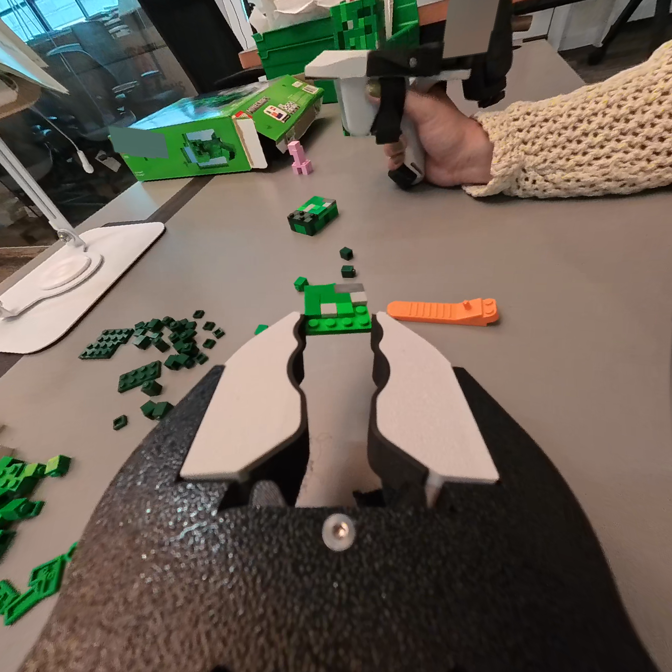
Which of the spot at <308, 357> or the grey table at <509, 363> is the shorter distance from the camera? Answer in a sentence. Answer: The nearer to the camera, of the spot at <308, 357> and the grey table at <509, 363>, is the grey table at <509, 363>.
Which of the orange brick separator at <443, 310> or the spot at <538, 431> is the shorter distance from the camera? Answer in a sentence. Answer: The nearer to the camera, of the orange brick separator at <443, 310> and the spot at <538, 431>, is the spot at <538, 431>.
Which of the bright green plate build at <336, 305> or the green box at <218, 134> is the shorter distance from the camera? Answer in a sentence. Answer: The nearer to the camera, of the bright green plate build at <336, 305> and the green box at <218, 134>, is the bright green plate build.
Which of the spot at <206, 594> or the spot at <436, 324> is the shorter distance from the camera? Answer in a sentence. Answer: The nearer to the camera, of the spot at <206, 594> and the spot at <436, 324>, is the spot at <206, 594>.
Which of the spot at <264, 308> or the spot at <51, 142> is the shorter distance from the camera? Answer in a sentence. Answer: The nearer to the camera, of the spot at <264, 308> and the spot at <51, 142>, is the spot at <264, 308>.
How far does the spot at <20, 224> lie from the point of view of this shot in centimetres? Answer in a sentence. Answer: Along the camera's viewing axis, the spot at <20, 224> is 251.3 centimetres out.
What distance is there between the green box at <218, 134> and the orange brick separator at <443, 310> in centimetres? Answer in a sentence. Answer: The Euclidean distance from the green box at <218, 134> to the orange brick separator at <443, 310> measures 45.0 centimetres.
